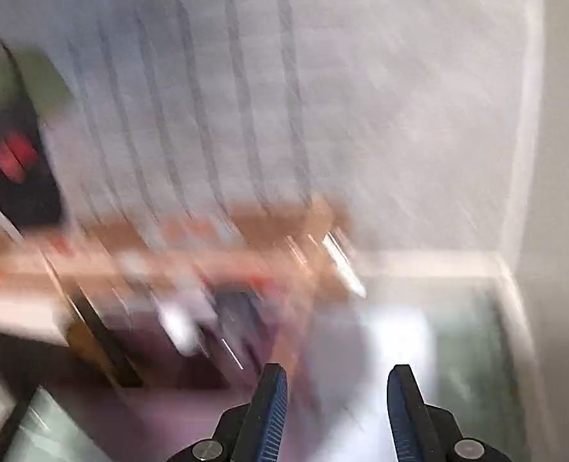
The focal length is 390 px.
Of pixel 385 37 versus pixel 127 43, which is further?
pixel 127 43

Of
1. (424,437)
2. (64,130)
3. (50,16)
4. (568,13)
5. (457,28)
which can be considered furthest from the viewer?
(64,130)

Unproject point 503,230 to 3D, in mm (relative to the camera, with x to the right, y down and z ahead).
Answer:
(194, -4, 312)

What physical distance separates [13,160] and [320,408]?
446mm

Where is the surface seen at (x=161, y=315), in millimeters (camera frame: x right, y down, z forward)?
(-92, 60, 276)

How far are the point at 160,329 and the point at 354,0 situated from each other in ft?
0.911

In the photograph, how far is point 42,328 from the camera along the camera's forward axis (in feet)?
1.475

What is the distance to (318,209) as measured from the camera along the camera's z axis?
34.7 cm

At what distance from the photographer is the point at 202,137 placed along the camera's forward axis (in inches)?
13.06

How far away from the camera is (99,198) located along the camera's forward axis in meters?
0.396

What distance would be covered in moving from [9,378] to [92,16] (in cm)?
39.2

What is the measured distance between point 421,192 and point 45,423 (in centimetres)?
42.8

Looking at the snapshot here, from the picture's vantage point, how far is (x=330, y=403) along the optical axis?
30.4 centimetres

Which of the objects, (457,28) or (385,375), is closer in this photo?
(457,28)

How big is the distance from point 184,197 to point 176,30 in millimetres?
157

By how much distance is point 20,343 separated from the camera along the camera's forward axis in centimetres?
43.0

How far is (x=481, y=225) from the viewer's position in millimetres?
316

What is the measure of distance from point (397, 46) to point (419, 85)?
1.36 inches

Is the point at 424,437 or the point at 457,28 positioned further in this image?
the point at 457,28

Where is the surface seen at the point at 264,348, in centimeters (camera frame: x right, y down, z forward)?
(-1.6, 8.3, 26.9)

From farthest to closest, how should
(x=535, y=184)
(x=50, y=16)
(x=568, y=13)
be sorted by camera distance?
(x=50, y=16) > (x=535, y=184) > (x=568, y=13)

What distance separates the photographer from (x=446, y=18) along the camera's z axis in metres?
0.234

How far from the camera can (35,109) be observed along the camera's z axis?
1.143ft
